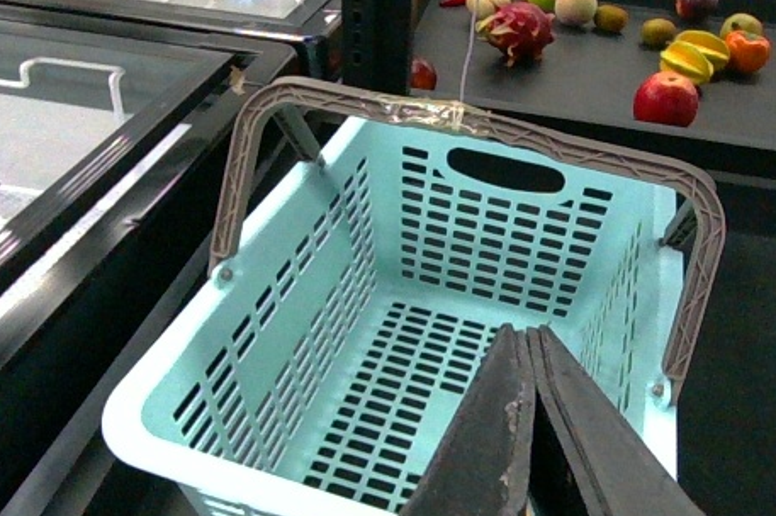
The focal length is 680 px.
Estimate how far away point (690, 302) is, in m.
0.359
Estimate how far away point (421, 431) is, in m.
0.562
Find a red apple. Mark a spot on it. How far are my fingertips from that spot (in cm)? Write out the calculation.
Where the fingertips would meet: at (521, 342), depth ≈ 10.2 cm
Red apple: at (666, 99), depth ≈ 102.1 cm
Ahead = object depth − fingertip depth = 102.1 − 10.2 = 91.9 cm
Right of the fingertips ≈ 31.2 cm
Down from the fingertips ≈ -20.1 cm
Straight-line distance = √(ahead² + right² + down²) = √(91.9² + 31.2² + (-20.1)²) = 99.1 cm
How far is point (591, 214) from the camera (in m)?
0.603
